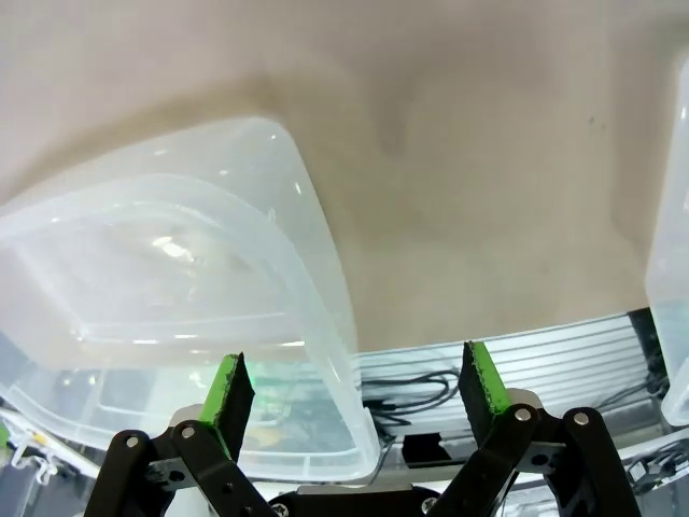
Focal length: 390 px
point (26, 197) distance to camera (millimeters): 209
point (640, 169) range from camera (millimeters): 162
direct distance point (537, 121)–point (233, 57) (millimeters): 140
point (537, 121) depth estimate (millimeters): 156
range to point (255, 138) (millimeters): 172
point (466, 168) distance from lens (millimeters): 178
